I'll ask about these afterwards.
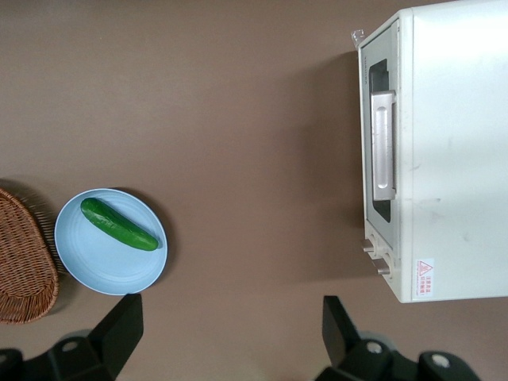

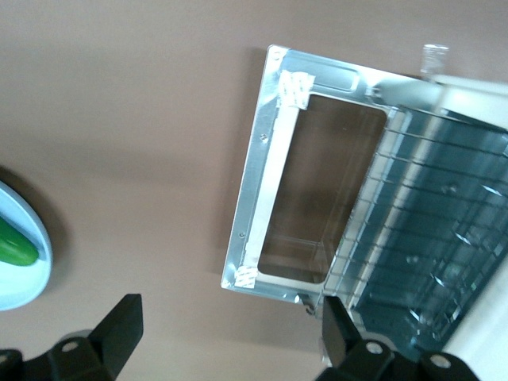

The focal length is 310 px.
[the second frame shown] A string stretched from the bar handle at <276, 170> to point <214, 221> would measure 11.8 cm.
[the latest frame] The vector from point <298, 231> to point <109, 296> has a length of 29.6 cm.
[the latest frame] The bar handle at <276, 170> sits 32.8 cm from the camera.
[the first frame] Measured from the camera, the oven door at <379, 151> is 37.3 cm away.
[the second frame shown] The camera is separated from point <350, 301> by 39.4 cm.
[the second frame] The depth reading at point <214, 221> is 39.6 cm.
